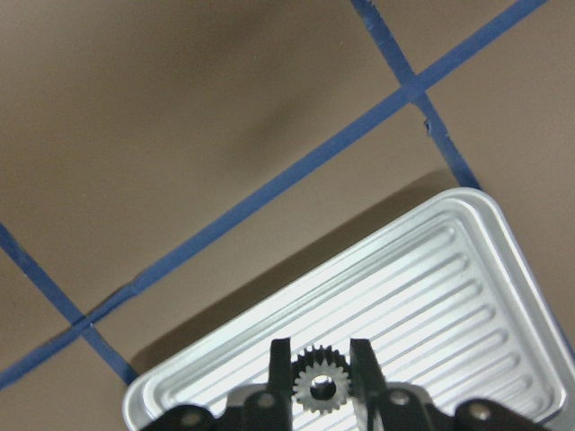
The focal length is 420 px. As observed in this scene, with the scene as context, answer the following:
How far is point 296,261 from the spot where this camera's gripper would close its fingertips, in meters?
0.13

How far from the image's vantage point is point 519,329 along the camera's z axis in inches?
12.22

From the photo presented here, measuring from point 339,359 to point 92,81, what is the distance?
0.22 m

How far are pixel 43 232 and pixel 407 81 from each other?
0.25 metres

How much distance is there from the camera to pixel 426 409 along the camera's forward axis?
0.11m

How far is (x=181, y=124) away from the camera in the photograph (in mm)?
260

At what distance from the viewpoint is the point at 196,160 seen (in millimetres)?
266

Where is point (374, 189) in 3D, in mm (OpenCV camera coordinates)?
(57, -18, 280)

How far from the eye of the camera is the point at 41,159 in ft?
0.85

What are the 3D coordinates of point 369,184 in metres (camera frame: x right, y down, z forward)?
(0.054, -0.021, 0.279)

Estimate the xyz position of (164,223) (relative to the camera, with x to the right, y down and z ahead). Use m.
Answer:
(-0.082, 0.005, 0.275)

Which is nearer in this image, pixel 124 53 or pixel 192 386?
pixel 124 53

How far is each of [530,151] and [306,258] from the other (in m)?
0.17

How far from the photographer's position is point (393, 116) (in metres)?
0.27

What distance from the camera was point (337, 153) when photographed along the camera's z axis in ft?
0.89

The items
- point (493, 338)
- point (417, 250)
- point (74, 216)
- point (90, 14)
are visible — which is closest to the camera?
point (90, 14)

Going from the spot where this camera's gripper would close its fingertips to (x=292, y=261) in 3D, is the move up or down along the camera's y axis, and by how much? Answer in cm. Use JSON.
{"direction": "up", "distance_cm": 2.6}

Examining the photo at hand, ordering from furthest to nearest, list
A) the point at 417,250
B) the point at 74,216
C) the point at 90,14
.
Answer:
the point at 417,250, the point at 74,216, the point at 90,14

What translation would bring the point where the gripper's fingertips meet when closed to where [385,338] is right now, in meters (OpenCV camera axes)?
(0.059, 0.032, 0.145)

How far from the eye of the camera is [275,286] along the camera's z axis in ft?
0.96

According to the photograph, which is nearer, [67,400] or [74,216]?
[74,216]

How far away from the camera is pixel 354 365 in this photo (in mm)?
140

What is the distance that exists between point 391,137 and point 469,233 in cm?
8.6

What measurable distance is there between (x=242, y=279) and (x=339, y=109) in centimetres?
13.1

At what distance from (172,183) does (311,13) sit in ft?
0.44

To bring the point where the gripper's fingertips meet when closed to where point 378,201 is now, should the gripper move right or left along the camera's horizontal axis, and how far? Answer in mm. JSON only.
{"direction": "right", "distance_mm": 49}

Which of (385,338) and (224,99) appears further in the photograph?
(385,338)
